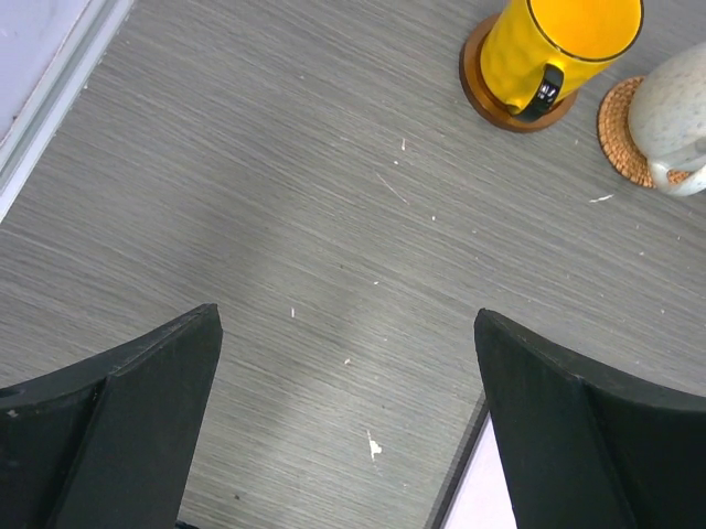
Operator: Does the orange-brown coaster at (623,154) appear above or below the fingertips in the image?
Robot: above
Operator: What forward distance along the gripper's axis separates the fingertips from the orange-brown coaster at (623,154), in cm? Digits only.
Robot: 24
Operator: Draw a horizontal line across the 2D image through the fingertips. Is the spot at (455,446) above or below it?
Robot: below
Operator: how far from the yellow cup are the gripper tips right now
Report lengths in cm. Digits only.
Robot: 25
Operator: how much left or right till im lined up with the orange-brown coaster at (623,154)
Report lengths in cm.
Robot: 25 to the right
